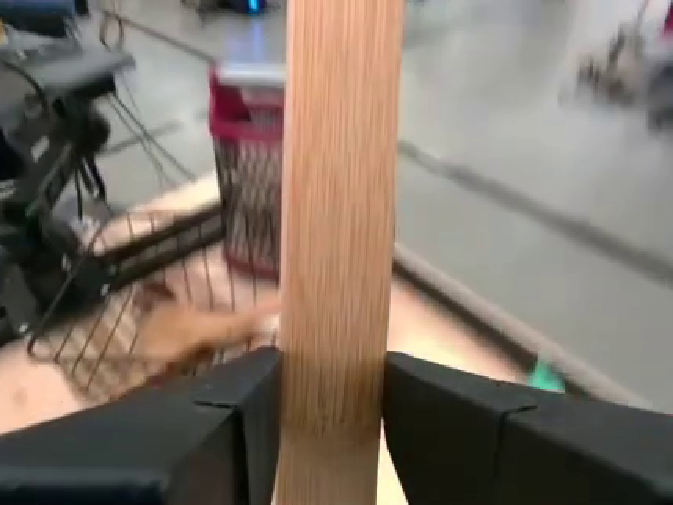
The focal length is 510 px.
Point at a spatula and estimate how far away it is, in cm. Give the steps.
Pixel: (336, 206)
Endpoints: (281, 280), (389, 283)
Size in pixels = √((389 - 281)² + (283 - 280)²) = 108 px
True size ≈ 2.1 cm
Distance = focal length × true size / size in pixels = 510 × 2.1 / 108 = 9.9 cm
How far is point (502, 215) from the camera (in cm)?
222.8
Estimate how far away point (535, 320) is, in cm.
176.5
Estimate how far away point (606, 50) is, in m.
3.211
